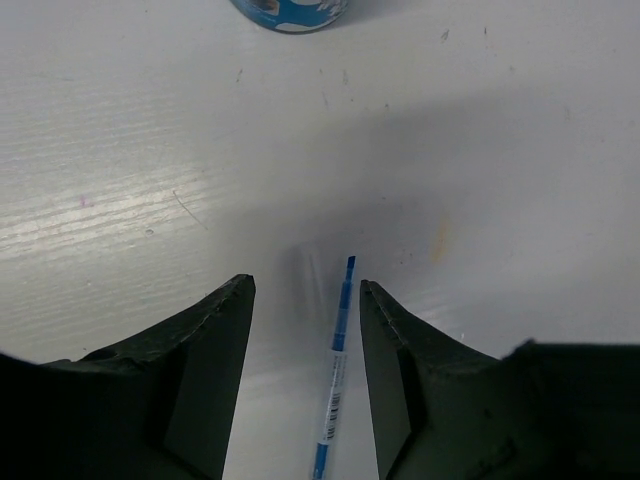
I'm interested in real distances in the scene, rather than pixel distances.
Distance of the spot at (185, 276) relative to the spot at (185, 188)?
3.9 cm.
Distance of the spot at (620, 47) relative to the spot at (567, 169)?
6.4 cm.
Distance of the spot at (216, 132) relative to the spot at (92, 111)?
5.1 cm.
checking depth order, the spot at (185, 188) or the spot at (567, 169) nearer the camera?
The spot at (185, 188).
Tell me by how much the spot at (620, 47) is farther from the camera than the spot at (92, 111).
3.1 cm.
Farther one, the spot at (216, 132) or the spot at (382, 290)?
The spot at (216, 132).
Estimate depth: the spot at (185, 276).
17.6 cm.
